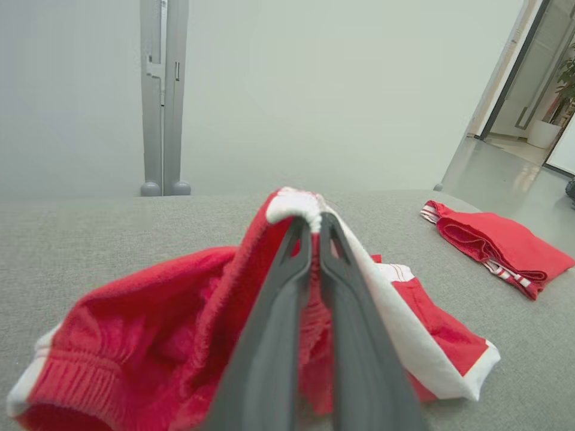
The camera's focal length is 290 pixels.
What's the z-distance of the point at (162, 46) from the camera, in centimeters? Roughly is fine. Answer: Somewhere near 55 cm.
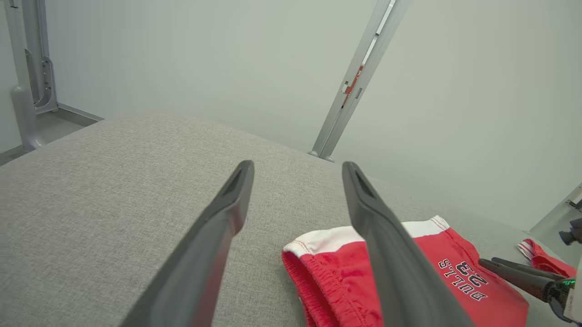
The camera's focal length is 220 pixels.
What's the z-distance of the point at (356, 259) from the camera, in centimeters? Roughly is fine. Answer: Somewhere near 22 cm.
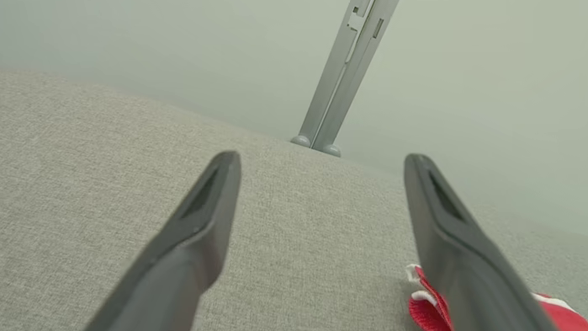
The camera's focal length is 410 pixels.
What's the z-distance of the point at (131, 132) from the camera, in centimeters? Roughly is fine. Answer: Somewhere near 38 cm.
